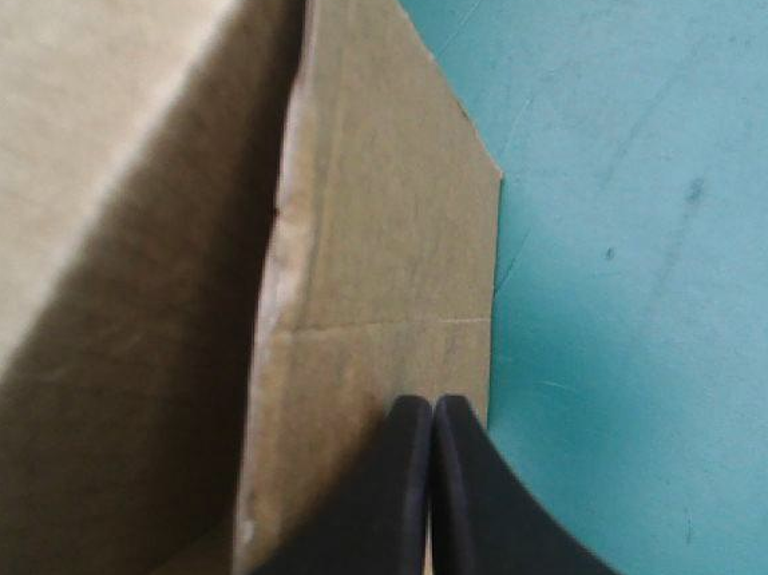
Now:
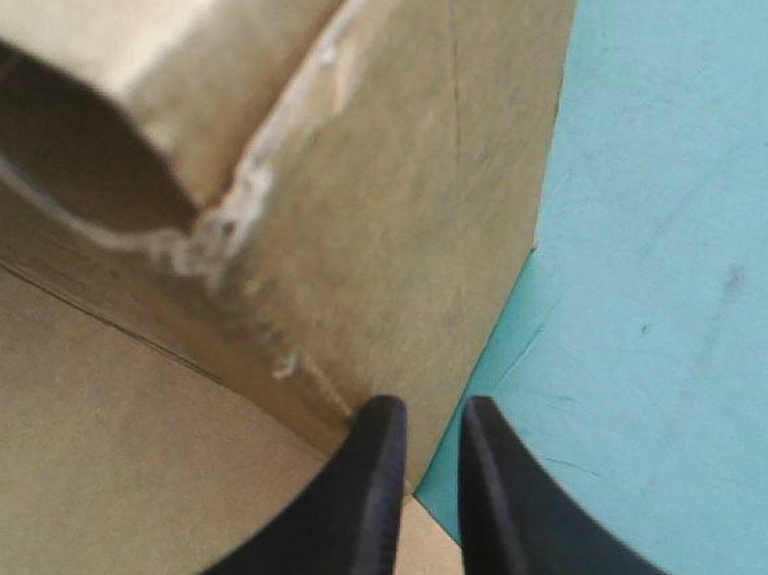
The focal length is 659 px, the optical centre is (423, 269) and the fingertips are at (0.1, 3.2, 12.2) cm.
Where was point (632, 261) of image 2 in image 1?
[595, 186]
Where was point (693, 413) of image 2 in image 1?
[657, 326]
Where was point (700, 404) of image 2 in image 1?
[663, 317]
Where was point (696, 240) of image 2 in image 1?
[658, 155]
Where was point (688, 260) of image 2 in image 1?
[650, 178]
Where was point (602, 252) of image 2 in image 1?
[567, 179]
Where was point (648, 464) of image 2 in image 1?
[616, 377]
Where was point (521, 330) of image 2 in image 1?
[495, 268]
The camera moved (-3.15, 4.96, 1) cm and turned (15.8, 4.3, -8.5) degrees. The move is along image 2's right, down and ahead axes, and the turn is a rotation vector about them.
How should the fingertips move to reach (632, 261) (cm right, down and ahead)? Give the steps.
Same point in image 1: (595, 186)
Lens distortion: small
Corrected for the turn = (595, 186) rotated by (-15.8, -4.3, 8.5) degrees = (541, 391)
Shift in y = 391 - 261 = 130 px
Pixels from centre = 391 - 269 = 122 px
Depth = (focal length * move down - pixels from centre * move ahead) / shift = (659 * 4.96 - 122 * 1) / 130 = (3268.64 - 122) / 130 = 3146.64 / 130 = 24.2 cm
Right of the camera = (x - centre x) * depth / focal length = (632 - 423) * 24.2 / 659 = 7.7 cm
Down from the camera = (y - centre y) * depth / focal length = (261 - 269) * 24.2 / 659 = -0.3 cm
From the fingertips = (right, down, depth) - fingertips = (7.7, -0.3, 24.2) - (0.1, 3.2, 12.2) = (7.6, -3.5, 12.0) cm
If I closed now, would that point be between the fingertips? no
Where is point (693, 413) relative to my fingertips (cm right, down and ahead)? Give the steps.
Same point in image 1: (657, 326)
Lens distortion: small
Corrected for the turn = (657, 326) rotated by (-15.8, -4.3, 8.5) degrees = (592, 547)
Shift in y = 547 - 413 = 134 px
Pixels from centre = 547 - 269 = 278 px
Depth = (focal length * move down - pixels from centre * move ahead) / shift = (659 * 4.96 - 278 * 1) / 134 = (3268.64 - 278) / 134 = 2990.64 / 134 = 22.3 cm
Right of the camera ~ 9.0 cm
Down from the camera ~ 4.8 cm
From the fingertips = (right, down, depth) - fingertips = (9.0, 4.8, 22.3) - (0.1, 3.2, 12.2) = (8.9, 1.6, 10.1) cm
If I closed now, would that point be between the fingertips? no
